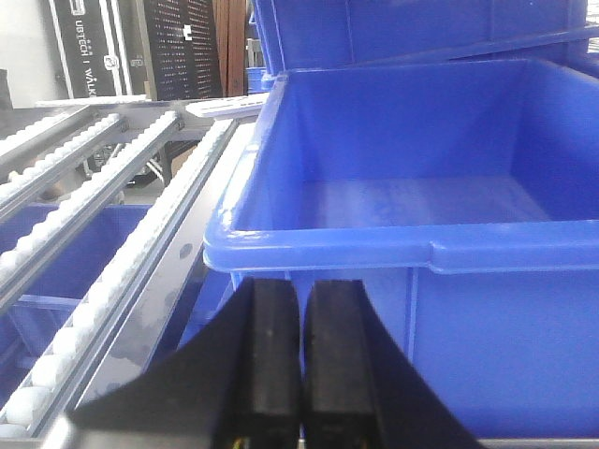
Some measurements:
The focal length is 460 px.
(1) What's the depth to the point at (575, 198)?
Solution: Roughly 20.1 inches
(2) What's the distance to the point at (291, 94) from the camera position?
Solution: Roughly 24.4 inches
(3) Is the point at (358, 62) nearer to the camera than the point at (455, 349), or the other way round?
Solution: The point at (455, 349)
